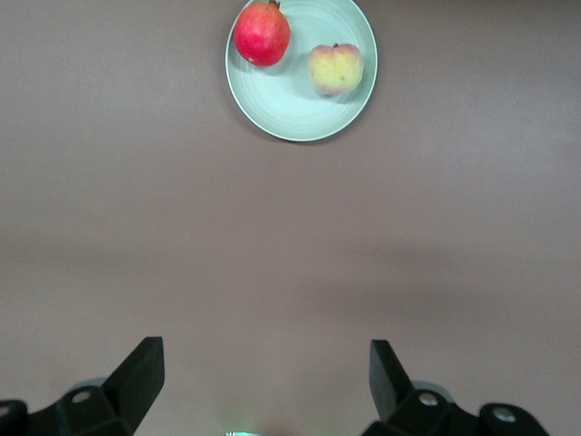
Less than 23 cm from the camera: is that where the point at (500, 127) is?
no
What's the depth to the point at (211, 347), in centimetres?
63.4 cm
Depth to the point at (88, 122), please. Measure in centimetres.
55.4 cm
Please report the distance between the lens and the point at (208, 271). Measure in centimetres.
60.6 cm
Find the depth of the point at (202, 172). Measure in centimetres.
57.3 cm
